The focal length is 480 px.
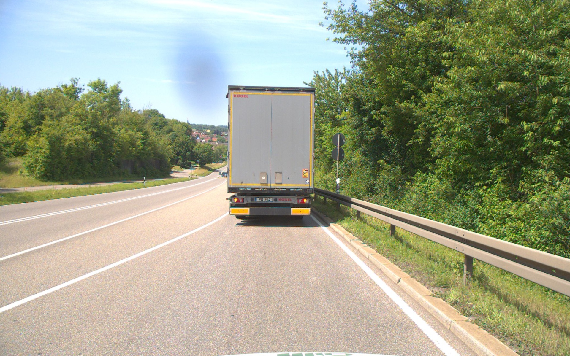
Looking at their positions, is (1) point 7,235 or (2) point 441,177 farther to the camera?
(2) point 441,177

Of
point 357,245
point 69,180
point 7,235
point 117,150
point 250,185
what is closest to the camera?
point 357,245

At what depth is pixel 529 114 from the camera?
10777 mm

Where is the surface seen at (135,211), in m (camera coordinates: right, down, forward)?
(-6.11, 1.39, 19.04)

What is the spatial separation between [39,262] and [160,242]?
114 inches

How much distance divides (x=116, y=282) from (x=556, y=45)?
8400 mm

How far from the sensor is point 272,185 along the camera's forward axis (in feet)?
45.9

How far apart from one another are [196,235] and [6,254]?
13.9 feet

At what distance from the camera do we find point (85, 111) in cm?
5854

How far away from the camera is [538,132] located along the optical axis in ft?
34.5

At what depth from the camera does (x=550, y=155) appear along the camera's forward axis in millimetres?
9697

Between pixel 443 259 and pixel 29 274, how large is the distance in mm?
6495

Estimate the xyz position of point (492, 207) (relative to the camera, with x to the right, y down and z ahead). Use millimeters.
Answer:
(4534, 680, 10689)

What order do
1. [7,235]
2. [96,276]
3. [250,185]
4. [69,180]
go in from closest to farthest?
[96,276] → [7,235] → [250,185] → [69,180]

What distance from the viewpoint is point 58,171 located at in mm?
48761

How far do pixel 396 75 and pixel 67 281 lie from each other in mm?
12383

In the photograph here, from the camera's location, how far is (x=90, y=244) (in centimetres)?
1033

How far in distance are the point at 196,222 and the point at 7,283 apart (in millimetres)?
8631

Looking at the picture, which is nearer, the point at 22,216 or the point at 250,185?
the point at 250,185

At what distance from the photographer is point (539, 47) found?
374 inches

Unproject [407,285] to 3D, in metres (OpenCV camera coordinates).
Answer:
(1.58, 1.41, 6.39)

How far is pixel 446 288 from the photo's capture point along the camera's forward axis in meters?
6.10
